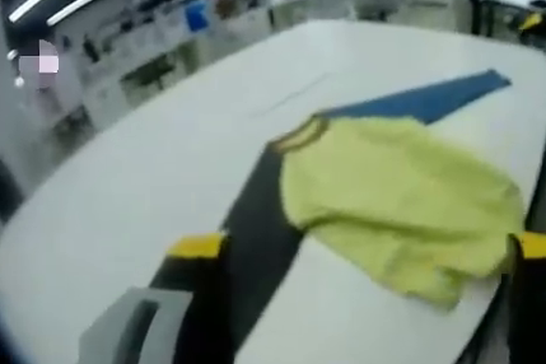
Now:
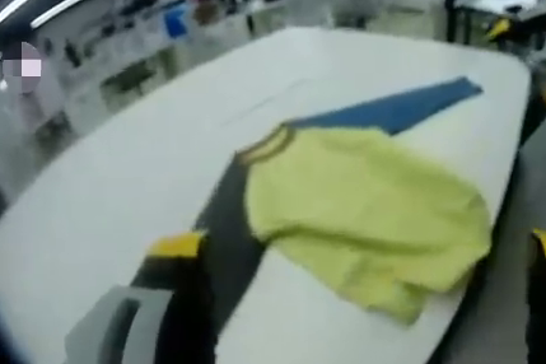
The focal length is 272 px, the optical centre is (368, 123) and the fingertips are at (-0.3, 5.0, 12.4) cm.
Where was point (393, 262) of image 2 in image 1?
[433, 250]
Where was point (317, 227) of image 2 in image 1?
[356, 215]
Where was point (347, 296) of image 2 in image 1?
[387, 283]
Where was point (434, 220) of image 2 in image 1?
[470, 209]
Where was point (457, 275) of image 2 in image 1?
[494, 262]
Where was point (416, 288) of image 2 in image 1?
[457, 273]
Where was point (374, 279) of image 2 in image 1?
[415, 266]
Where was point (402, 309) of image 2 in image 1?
[442, 296]
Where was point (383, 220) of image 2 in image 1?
[422, 209]
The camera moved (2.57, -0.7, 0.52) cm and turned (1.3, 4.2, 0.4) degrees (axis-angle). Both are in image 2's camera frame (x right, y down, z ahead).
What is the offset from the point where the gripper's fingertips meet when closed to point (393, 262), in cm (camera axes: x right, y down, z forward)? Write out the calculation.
Same point in image 1: (433, 250)
Lens distortion: too large to triangulate
Estimated depth: about 27.3 cm
Right of the camera: about 2.8 cm
Down from the camera: about 15.5 cm
From the fingertips = (right, down, depth) - fingertips = (2.8, 15.5, 27.3) - (-0.3, 5.0, 12.4) = (3.1, 10.5, 14.9) cm
Between the fingers? no
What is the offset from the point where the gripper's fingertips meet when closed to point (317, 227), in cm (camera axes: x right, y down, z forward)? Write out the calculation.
Same point in image 1: (356, 215)
Lens distortion: too large to triangulate
Estimated depth: about 31.5 cm
Right of the camera: about -6.3 cm
Down from the camera: about 12.8 cm
From the fingertips = (right, down, depth) - fingertips = (-6.3, 12.8, 31.5) - (-0.3, 5.0, 12.4) = (-6.0, 7.8, 19.1) cm
Between the fingers? no
